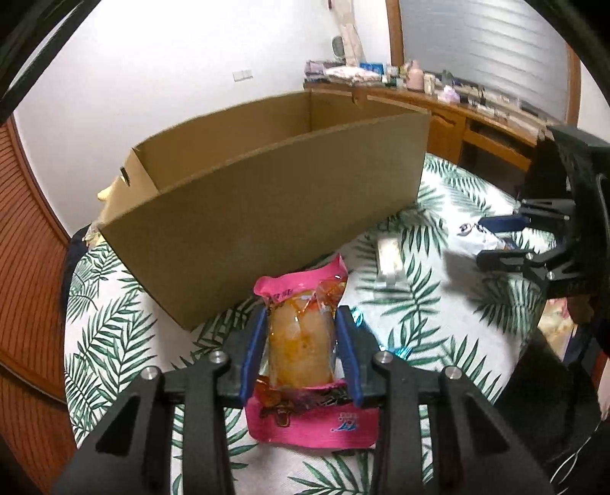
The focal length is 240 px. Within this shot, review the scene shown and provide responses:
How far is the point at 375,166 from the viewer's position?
0.625 ft

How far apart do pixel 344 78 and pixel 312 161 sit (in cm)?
180.6

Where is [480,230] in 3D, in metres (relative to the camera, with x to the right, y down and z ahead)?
(0.161, -0.020, 0.167)

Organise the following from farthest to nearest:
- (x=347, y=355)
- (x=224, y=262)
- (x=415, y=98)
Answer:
(x=415, y=98) > (x=224, y=262) > (x=347, y=355)

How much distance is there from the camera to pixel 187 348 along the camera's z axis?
0.562 feet

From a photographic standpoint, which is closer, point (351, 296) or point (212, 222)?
point (212, 222)

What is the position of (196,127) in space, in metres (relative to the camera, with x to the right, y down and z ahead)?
(-0.154, -0.181, 0.278)

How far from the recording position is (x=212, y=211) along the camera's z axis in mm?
131

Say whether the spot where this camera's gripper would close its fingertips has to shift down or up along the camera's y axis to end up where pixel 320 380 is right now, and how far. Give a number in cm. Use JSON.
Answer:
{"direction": "down", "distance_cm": 2.5}

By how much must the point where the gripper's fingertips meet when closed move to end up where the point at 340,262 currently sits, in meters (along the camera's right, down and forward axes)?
(0.021, -0.029, 0.000)

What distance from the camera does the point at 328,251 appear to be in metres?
0.231

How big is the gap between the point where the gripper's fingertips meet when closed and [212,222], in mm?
77

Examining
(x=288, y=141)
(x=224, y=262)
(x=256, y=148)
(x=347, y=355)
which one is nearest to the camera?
(x=347, y=355)

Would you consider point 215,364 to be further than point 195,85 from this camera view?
No

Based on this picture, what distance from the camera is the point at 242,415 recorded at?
0.432 ft

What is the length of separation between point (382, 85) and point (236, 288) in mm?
1865

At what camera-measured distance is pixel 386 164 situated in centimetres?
19.7

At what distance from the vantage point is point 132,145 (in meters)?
1.321

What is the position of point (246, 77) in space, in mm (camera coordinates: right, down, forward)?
(-487, -1498, 1538)

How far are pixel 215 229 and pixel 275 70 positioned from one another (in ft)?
7.260

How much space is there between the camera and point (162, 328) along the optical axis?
0.185 meters

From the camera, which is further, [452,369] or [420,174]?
[420,174]

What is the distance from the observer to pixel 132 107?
3.720 feet

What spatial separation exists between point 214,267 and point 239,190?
0.060 meters

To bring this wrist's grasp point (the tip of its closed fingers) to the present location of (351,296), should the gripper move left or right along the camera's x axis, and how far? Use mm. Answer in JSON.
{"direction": "right", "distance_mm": 42}

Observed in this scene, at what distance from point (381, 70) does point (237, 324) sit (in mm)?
2125

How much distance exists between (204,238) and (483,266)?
0.214 meters
